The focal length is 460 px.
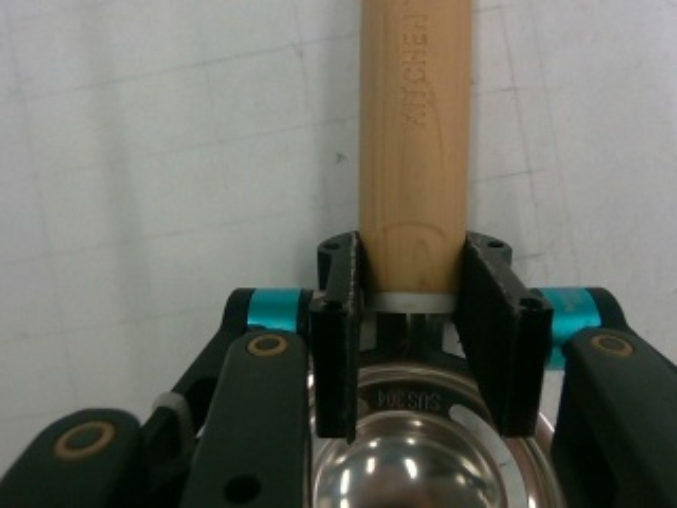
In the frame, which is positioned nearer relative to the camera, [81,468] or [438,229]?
[81,468]

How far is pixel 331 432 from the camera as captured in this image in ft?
0.221

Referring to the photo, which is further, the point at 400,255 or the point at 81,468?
the point at 400,255

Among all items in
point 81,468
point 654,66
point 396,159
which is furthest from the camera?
point 654,66

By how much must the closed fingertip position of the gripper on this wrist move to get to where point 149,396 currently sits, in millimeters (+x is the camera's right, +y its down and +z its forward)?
(-60, 28, 2)

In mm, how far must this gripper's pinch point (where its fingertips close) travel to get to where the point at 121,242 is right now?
68

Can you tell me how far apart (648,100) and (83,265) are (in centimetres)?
13.9

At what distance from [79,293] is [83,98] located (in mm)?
47

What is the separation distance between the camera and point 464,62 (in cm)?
7.9

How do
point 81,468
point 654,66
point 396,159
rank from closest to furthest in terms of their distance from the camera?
point 81,468 < point 396,159 < point 654,66

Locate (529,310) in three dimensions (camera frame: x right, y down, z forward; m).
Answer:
(0.027, 0.008, 0.063)

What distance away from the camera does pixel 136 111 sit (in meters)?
0.113

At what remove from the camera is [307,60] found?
10.9 cm

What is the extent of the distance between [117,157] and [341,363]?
8.2 cm

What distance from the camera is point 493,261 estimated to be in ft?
0.243

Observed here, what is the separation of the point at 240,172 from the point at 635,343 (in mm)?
87

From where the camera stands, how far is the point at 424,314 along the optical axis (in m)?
0.081

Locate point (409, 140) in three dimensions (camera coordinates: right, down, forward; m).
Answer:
(0.012, -0.019, 0.077)

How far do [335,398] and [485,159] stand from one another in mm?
67

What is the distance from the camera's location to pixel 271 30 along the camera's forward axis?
0.109 metres

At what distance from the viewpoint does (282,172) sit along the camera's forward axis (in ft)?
0.359

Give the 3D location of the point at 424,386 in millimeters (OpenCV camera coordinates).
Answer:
(15, 23, 78)

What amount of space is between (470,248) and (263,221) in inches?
2.05

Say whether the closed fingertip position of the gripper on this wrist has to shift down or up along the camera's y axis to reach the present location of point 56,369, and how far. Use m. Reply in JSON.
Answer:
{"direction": "down", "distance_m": 0.022}

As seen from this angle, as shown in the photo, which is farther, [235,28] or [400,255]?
[235,28]

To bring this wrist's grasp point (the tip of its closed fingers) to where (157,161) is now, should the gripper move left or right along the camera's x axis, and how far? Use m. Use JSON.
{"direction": "left", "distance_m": 0.058}

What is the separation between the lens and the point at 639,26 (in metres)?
0.100
